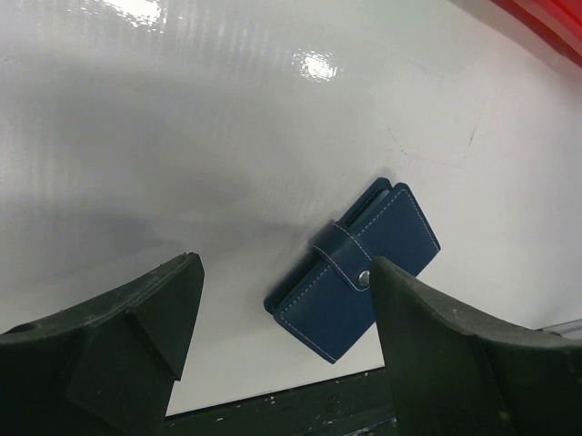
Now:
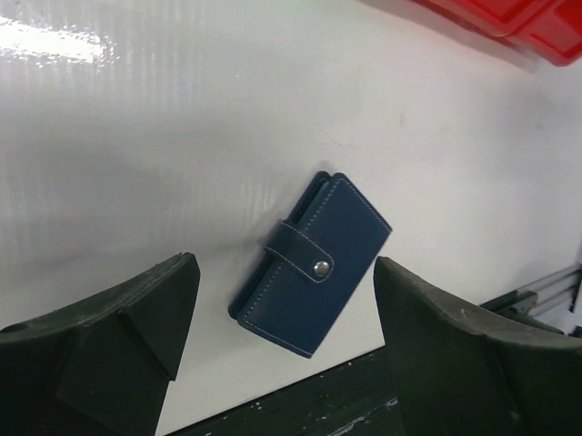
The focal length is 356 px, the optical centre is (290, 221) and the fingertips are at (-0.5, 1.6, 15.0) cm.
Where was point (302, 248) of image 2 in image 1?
[350, 253]
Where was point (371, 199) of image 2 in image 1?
[424, 214]
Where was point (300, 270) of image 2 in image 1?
[345, 275]
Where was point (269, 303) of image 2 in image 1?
[307, 303]
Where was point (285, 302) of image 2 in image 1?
[324, 304]
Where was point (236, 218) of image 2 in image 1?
[288, 211]
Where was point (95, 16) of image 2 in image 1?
out of view
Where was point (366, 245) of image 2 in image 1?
[413, 261]
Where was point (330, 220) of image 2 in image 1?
[384, 229]
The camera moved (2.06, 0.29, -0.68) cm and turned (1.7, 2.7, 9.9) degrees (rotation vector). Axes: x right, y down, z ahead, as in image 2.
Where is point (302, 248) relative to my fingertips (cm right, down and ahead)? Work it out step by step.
Match in image 1: (350, 253)
Lens distortion: small
Corrected for the turn = (350, 253) rotated by (-1.7, -2.7, -9.9) degrees = (339, 254)
Disparity in x = 339 - 302 = 37 px
Pixels from centre = 339 - 290 = 49 px
Depth = (focal length * move right - pixels from centre * move ahead) / disparity = (356 * 2.06 - 49 * (-0.68)) / 37 = (733.36 - (-33.32)) / 37 = 766.68 / 37 = 20.7 cm
Right of the camera = (x - centre x) * depth / focal length = (302 - 290) * 20.7 / 356 = 0.7 cm
Down from the camera = (y - centre y) * depth / focal length = (248 - 221) * 20.7 / 356 = 1.6 cm
Offset = (right, down, depth) - fingertips = (0.7, 1.6, 20.7) - (-0.5, 1.6, 15.0) = (1.2, 0.0, 5.7) cm
Would the fingertips close on that exact spot? no
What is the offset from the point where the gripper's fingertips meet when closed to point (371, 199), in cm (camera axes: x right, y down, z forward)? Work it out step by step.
Match in image 1: (424, 214)
Lens distortion: small
Corrected for the turn = (424, 214) rotated by (-1.7, -2.7, -9.9) degrees = (403, 203)
Disparity in x = 403 - 371 = 32 px
Pixels from centre = 403 - 290 = 113 px
Depth = (focal length * move right - pixels from centre * move ahead) / disparity = (356 * 2.06 - 113 * (-0.68)) / 32 = (733.36 - (-76.84)) / 32 = 810.2 / 32 = 25.3 cm
Right of the camera = (x - centre x) * depth / focal length = (371 - 290) * 25.3 / 356 = 5.8 cm
Down from the camera = (y - centre y) * depth / focal length = (199 - 221) * 25.3 / 356 = -1.6 cm
Offset = (right, down, depth) - fingertips = (5.8, -1.6, 25.3) - (-0.5, 1.6, 15.0) = (6.3, -3.2, 10.3) cm
Would the fingertips close on that exact spot? no
